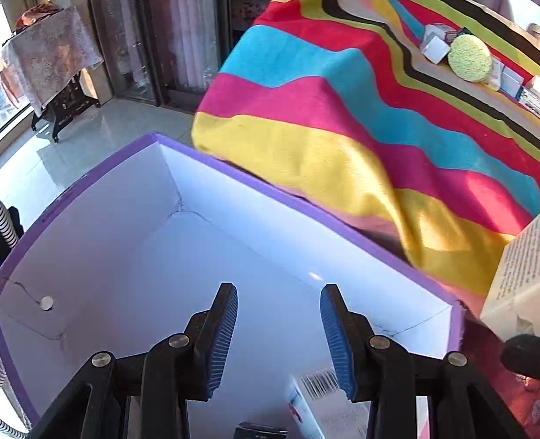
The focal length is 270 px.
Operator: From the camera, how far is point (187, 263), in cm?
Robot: 28.0 cm
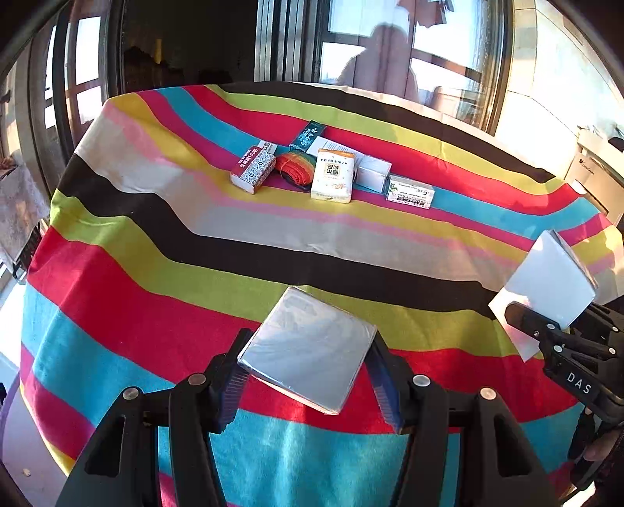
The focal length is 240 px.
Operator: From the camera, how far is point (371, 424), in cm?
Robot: 12.3 cm
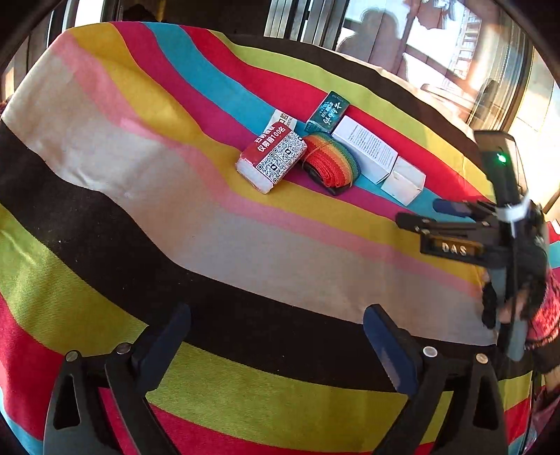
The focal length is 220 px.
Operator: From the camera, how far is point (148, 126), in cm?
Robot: 14.0 cm
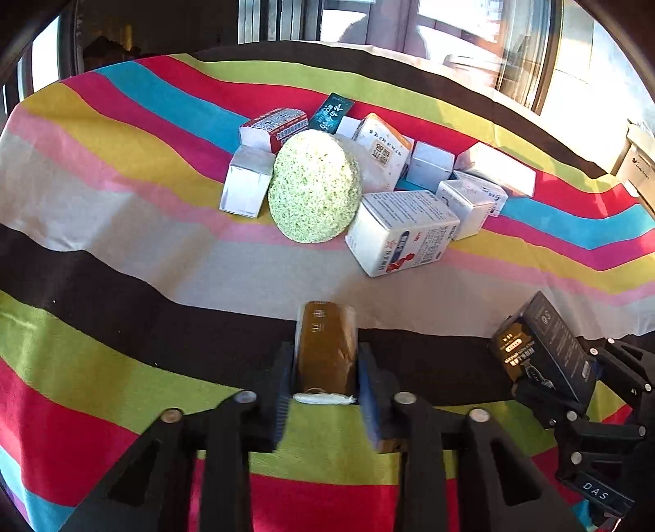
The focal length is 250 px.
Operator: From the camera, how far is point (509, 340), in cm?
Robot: 12.5 cm
